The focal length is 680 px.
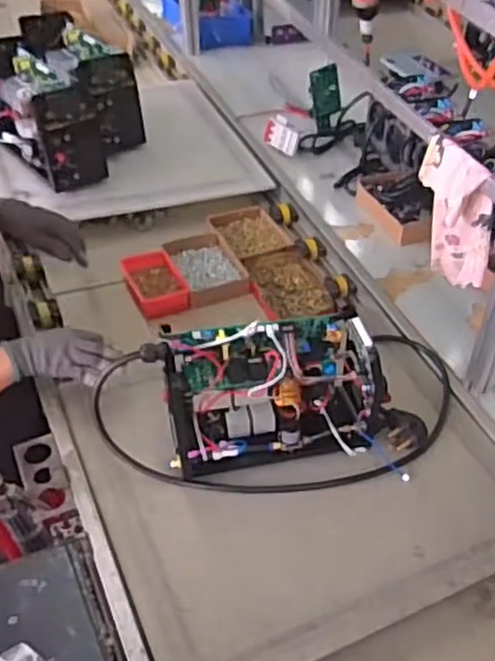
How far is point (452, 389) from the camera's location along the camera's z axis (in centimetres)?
113.1

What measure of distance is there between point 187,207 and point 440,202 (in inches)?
29.02

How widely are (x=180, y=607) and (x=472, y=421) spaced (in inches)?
21.61

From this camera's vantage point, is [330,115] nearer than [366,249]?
No

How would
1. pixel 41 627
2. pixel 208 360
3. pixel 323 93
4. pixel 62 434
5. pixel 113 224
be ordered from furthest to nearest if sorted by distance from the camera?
pixel 323 93 → pixel 113 224 → pixel 62 434 → pixel 208 360 → pixel 41 627

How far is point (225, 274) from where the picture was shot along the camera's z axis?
1.495 m

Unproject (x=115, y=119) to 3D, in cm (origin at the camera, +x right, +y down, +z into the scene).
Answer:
(-27.3, -45.8, 170.6)

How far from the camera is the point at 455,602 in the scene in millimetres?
896

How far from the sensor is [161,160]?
1.728 meters

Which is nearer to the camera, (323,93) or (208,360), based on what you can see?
(208,360)

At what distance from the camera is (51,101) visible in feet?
4.895

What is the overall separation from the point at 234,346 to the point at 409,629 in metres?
0.455

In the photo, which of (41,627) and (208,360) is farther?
(208,360)

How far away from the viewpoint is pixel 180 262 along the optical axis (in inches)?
60.46

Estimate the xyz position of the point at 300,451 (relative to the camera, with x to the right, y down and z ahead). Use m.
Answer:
(0.084, 0.185, 1.018)

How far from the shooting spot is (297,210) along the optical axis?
1618mm

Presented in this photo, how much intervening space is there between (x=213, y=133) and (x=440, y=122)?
571 millimetres

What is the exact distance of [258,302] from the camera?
1.441m

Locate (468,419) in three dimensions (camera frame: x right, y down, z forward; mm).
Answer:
(371, 149, 1082)

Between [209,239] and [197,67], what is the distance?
0.848 metres

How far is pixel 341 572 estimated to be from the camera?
902mm

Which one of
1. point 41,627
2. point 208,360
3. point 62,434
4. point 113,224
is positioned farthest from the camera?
point 113,224

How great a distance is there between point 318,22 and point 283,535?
188.7cm
